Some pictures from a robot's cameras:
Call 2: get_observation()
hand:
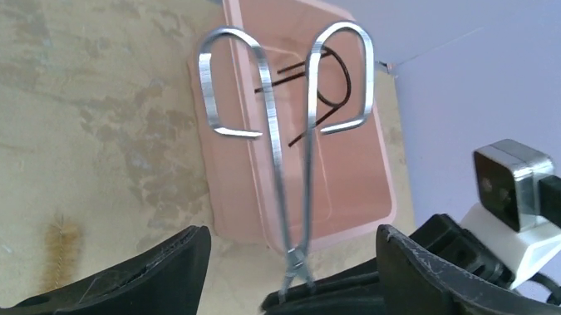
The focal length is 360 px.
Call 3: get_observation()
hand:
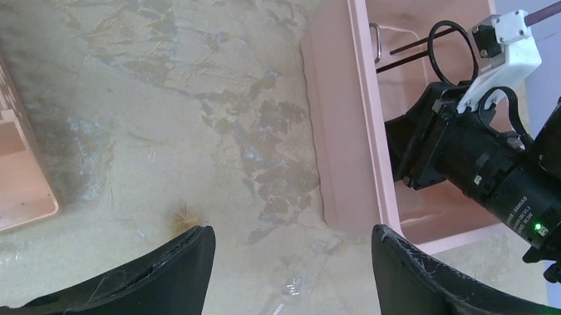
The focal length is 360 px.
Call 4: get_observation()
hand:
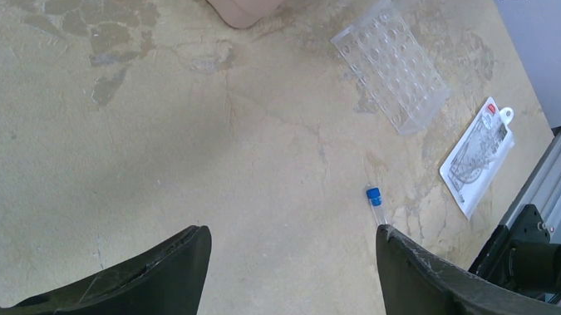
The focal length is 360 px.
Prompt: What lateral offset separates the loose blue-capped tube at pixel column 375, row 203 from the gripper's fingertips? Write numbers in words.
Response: seven centimetres to the right

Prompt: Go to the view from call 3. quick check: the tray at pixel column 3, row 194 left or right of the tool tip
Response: left

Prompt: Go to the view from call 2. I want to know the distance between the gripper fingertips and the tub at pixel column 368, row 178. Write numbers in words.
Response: thirty-five centimetres

